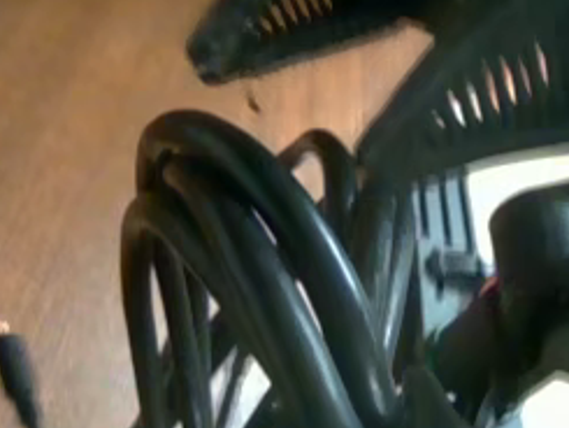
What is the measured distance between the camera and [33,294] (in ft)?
1.35

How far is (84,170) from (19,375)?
0.14 m

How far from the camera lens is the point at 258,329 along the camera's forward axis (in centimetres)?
7.6

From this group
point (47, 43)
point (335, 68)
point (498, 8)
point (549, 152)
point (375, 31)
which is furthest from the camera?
point (335, 68)

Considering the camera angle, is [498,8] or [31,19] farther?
[31,19]

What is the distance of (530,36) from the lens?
0.508 ft

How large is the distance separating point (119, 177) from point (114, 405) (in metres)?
0.15

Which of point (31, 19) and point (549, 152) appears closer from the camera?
point (549, 152)

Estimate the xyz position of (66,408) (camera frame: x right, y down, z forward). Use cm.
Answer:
(-10.2, 9.1, 38.1)

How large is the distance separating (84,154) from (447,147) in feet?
1.17

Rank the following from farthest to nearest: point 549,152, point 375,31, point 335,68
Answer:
point 335,68, point 375,31, point 549,152

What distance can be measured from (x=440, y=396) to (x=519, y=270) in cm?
31.4

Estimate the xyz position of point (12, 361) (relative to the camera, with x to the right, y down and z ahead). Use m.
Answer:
(-0.128, 0.069, 0.384)

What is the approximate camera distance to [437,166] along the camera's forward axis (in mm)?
164

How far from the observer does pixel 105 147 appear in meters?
0.49

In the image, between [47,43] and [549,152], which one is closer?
[549,152]

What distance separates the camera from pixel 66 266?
42.9 cm

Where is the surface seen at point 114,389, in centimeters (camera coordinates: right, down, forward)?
(-8.2, 8.6, 39.7)

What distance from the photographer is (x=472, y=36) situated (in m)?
0.15

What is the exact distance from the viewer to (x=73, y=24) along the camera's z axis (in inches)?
21.85

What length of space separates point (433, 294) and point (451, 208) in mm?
92

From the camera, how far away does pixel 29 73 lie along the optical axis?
1.659 ft

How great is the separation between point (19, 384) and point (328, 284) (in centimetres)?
33.3
